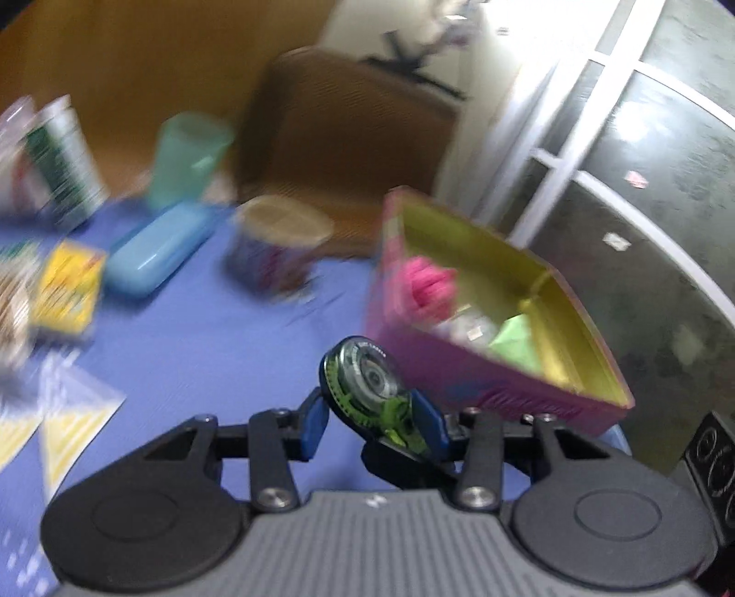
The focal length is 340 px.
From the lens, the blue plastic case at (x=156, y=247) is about 8.8 inches away.
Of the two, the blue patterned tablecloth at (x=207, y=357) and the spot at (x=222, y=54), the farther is the spot at (x=222, y=54).
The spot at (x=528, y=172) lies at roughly 24.1 inches from the camera.
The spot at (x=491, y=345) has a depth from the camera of 12.4 inches.
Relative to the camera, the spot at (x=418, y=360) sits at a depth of 9.2 inches.
